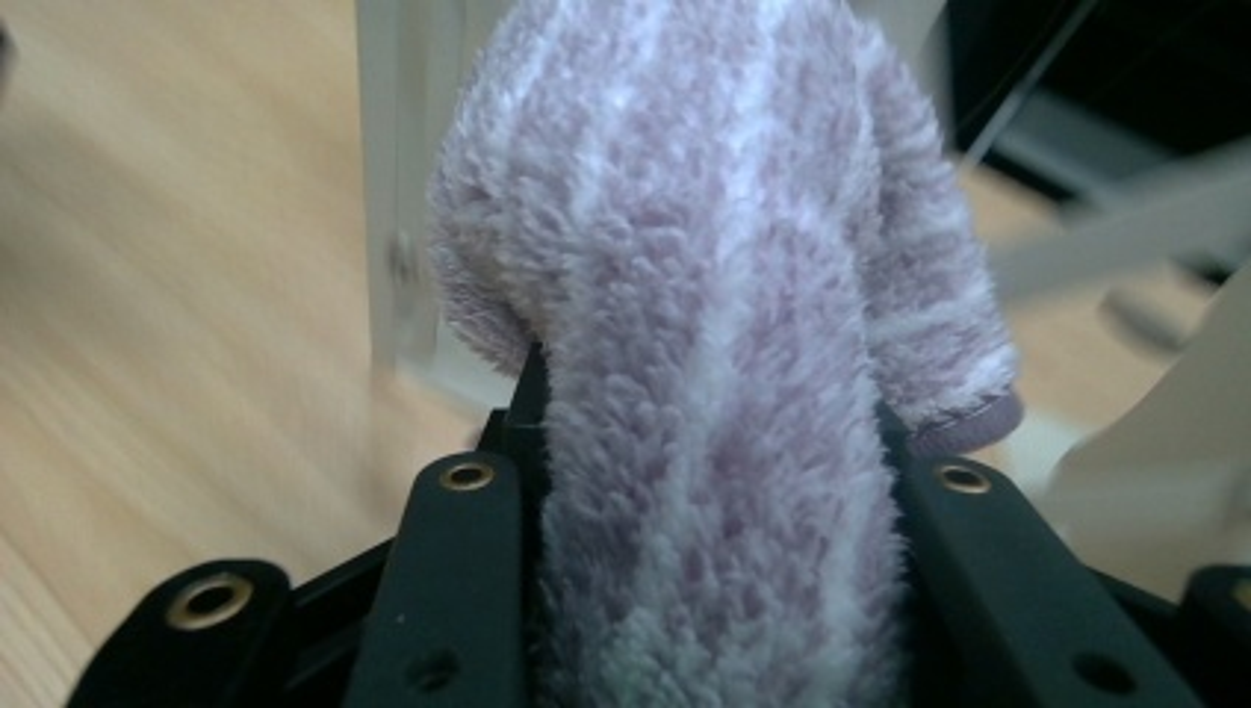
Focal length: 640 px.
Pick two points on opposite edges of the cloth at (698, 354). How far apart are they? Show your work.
True span: about 8.6 cm
Edges: (488, 354), (1013, 354)
Span in the image = 1013 - 488 = 525 px
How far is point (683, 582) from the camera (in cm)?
6.2
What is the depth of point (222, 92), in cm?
24.5
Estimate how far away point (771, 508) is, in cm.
6.3
